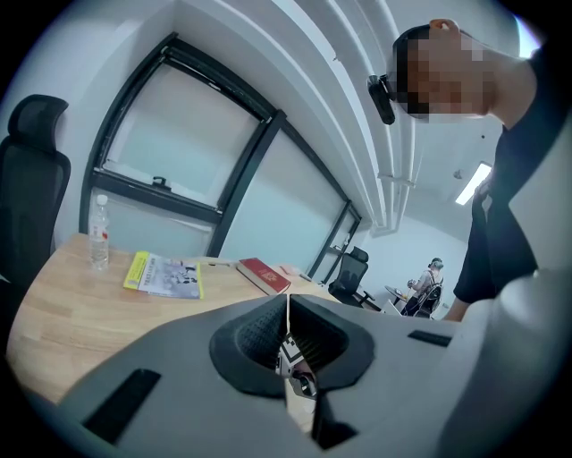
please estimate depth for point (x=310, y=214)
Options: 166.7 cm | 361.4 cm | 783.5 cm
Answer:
166.7 cm
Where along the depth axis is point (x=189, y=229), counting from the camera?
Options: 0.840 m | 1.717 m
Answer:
0.840 m
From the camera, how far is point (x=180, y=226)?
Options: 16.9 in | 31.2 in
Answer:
31.2 in
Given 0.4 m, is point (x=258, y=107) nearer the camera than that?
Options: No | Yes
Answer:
No
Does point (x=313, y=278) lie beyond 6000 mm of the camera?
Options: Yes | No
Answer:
No
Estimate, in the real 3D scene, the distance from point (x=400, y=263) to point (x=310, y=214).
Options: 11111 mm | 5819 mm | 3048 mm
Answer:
3048 mm
